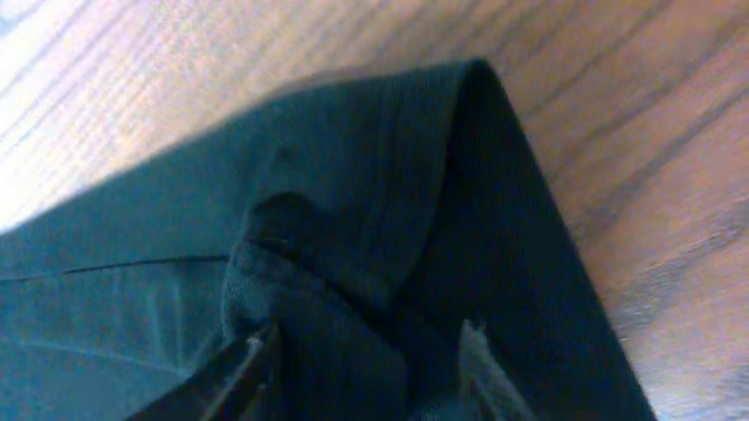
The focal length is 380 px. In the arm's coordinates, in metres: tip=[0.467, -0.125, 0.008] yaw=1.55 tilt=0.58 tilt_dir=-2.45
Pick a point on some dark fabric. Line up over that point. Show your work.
Dark fabric: at (349, 218)
Going straight down, the gripper lands at: (381, 338)
Error right in the image ≈ -0.011 m
Error up in the image ≈ 0.033 m
Image right, in the arm's axes = (cos(yaw), sin(yaw)) = (cos(1.55), sin(1.55)) = (0.021, 1.000)
Image up, in the arm's axes = (-sin(yaw), cos(yaw)) = (-1.000, 0.021)
Move = error right · image right + error up · image up = -0.011 · (0.021, 1.000) + 0.033 · (-1.000, 0.021) = (-0.033, -0.010) m
Goal = tip + move = (0.467, -0.125) + (-0.033, -0.010) = (0.434, -0.135) m
Length of the move = √((-0.033)² + (-0.010)²) = 0.034 m
Lined up before moving (within 0.02 m)? 0.034 ≥ 0.02, so no
